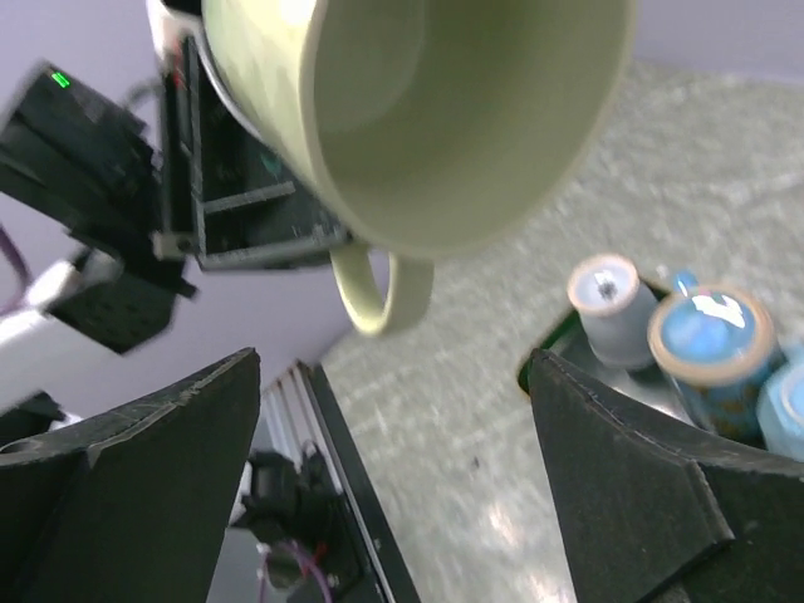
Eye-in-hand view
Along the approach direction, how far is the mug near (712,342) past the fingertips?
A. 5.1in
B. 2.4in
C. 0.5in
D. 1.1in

A

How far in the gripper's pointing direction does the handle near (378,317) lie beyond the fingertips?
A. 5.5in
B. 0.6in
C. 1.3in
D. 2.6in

B

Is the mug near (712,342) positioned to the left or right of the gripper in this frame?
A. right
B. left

A

